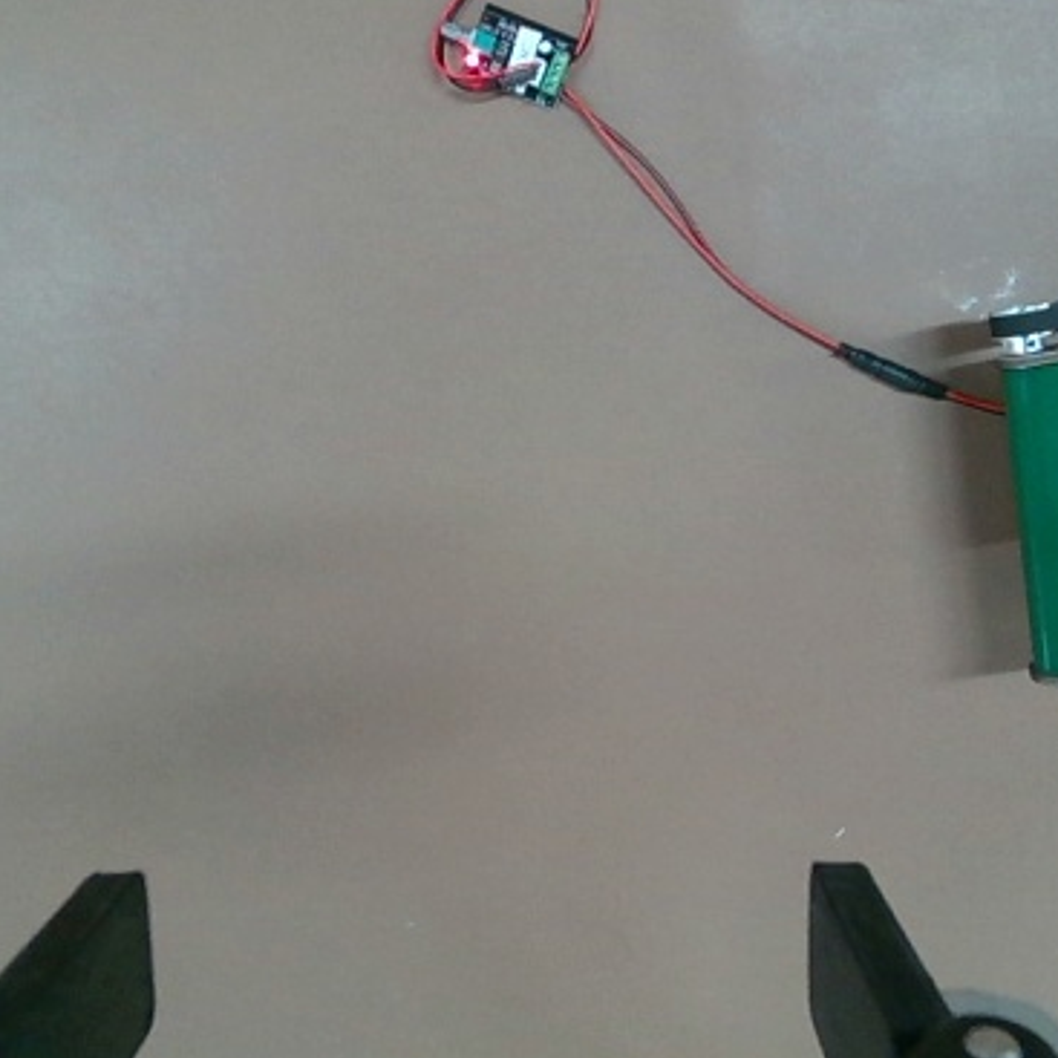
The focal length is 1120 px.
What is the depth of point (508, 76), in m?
0.545
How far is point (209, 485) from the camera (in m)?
0.599
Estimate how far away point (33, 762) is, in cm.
63.3
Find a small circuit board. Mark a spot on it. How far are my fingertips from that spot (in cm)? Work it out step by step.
Where the fingertips would meet: pixel (486, 893), depth ≈ 16.4 cm
Small circuit board: pixel (505, 38), depth ≈ 54.3 cm
Forward = object depth − fingertip depth = 54.3 − 16.4 = 37.9 cm
Right of the fingertips ≈ -1.4 cm
Down from the fingertips ≈ -27.3 cm
Distance = √(forward² + right² + down²) = √(37.9² + (-1.4)² + (-27.3)²) = 46.7 cm
